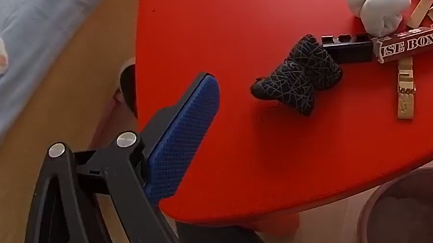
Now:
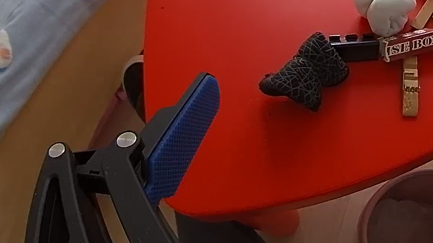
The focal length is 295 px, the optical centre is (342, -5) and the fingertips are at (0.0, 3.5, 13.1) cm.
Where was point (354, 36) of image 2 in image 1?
[347, 36]
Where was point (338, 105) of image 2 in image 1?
[331, 109]
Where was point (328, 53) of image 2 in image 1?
[320, 56]
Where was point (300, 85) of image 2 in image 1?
[291, 90]
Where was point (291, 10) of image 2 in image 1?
[283, 10]
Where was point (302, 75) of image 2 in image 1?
[293, 79]
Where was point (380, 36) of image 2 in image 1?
[374, 37]
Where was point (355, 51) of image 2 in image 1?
[348, 52]
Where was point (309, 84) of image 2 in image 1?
[301, 88]
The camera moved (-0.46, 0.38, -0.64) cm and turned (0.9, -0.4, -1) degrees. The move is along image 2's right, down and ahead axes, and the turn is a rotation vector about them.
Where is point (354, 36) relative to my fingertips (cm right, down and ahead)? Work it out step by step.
Same point in image 1: (347, 36)
Lens distortion: small
Corrected for the turn = (347, 36) rotated by (-0.9, 0.4, 1) degrees = (348, 41)
Disparity in x = 348 - 354 = -6 px, too small to triangulate
Depth ≈ 25.1 cm
Right of the camera = (x - centre x) * depth / focal length = (354 - 342) * 25.1 / 295 = 1.0 cm
Down from the camera = (y - centre y) * depth / focal length = (36 - (-5)) * 25.1 / 295 = 3.5 cm
Offset = (right, down, depth) - fingertips = (1.0, 3.5, 25.1) - (0.0, 3.5, 13.1) = (1.0, 0.0, 12.0) cm
Would closing now pinch that exact spot? no
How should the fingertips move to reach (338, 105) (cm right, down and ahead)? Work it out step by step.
Same point in image 1: (331, 109)
Lens distortion: small
Corrected for the turn = (331, 109) rotated by (-0.9, 0.4, 1) degrees = (331, 114)
Disparity in y = 114 - 105 = 9 px, too small to triangulate
Depth ≈ 21.0 cm
Right of the camera ≈ -0.3 cm
Down from the camera ≈ 8.3 cm
Offset = (right, down, depth) - fingertips = (-0.3, 8.3, 21.0) - (0.0, 3.5, 13.1) = (-0.3, 4.8, 7.9) cm
Would closing now pinch that exact spot? no
